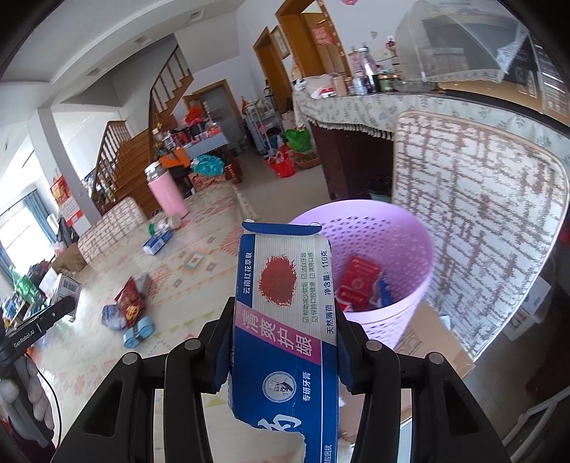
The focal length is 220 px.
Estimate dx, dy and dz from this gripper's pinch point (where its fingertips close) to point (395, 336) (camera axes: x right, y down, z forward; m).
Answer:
(0.149, 0.082, 0.113)

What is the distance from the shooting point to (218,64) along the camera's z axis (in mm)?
3405

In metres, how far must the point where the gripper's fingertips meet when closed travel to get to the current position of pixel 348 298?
0.287

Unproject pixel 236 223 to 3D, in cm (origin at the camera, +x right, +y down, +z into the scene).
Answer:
(-9.3, -4.7, 44.8)

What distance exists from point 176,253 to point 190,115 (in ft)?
10.340

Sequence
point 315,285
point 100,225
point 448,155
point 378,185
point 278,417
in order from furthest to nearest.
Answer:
point 378,185 → point 100,225 → point 448,155 → point 315,285 → point 278,417

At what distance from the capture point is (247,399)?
0.070 metres

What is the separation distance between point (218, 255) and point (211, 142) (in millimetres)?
2840

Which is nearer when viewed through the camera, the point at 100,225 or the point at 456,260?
the point at 456,260

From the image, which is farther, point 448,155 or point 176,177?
point 176,177

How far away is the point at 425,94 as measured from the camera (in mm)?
522

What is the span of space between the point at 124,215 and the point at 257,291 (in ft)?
3.167

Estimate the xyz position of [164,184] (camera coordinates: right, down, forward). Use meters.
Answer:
(-0.328, -0.171, 0.533)

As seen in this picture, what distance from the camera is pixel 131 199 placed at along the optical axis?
778mm

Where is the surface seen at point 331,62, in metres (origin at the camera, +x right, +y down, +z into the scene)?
(0.616, -2.273, 1.941)

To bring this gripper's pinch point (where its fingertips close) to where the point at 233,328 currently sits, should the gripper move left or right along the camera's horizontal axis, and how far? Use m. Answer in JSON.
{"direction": "left", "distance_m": 0.021}

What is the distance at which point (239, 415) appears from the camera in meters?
0.066

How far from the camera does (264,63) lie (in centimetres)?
282.8

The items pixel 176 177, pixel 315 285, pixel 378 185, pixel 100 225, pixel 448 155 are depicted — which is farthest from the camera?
pixel 176 177

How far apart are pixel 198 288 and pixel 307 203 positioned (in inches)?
68.63

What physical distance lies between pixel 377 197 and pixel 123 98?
5.972 metres

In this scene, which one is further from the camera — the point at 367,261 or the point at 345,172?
the point at 345,172

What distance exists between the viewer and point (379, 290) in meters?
0.351

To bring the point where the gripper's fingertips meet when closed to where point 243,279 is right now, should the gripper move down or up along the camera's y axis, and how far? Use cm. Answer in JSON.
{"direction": "up", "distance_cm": 2.1}

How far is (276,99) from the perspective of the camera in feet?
10.655

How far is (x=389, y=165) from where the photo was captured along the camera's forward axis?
4.735ft
